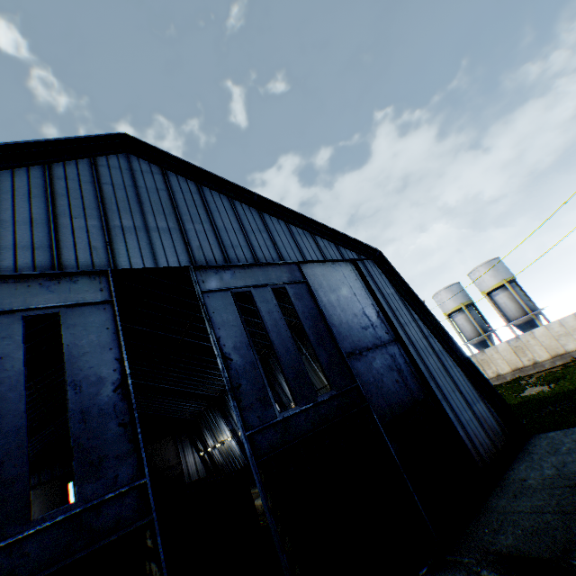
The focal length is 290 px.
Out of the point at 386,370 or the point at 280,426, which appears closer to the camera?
the point at 280,426

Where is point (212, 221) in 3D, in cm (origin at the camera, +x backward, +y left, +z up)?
(-1153, 301, 265)

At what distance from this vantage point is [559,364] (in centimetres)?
2694

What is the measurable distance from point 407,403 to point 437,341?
4793 mm

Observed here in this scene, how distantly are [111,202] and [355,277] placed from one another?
10.6 metres

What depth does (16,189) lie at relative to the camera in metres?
8.41

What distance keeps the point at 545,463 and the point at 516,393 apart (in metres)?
16.5

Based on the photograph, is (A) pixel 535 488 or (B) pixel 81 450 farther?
(A) pixel 535 488

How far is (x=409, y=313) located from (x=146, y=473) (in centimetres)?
1278

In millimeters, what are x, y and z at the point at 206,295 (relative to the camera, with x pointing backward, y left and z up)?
(-9312, 2634, -247)

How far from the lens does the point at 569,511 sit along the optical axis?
768 centimetres

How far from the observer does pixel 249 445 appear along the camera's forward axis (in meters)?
7.47

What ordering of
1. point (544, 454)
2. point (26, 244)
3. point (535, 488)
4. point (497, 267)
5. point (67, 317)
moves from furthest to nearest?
point (497, 267)
point (544, 454)
point (535, 488)
point (26, 244)
point (67, 317)

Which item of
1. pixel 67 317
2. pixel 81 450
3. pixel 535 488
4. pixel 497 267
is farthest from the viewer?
pixel 497 267

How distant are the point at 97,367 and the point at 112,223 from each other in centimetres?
483

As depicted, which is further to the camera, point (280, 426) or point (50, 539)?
point (280, 426)

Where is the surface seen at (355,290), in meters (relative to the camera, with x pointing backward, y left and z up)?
(-13.52, -3.15, -0.11)

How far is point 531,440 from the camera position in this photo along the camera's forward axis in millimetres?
12820

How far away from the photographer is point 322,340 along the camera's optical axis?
10.6 m

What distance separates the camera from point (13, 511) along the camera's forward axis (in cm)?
505

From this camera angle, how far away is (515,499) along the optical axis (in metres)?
9.26

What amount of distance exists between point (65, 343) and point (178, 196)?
681 cm

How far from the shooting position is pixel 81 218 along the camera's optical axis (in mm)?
8891
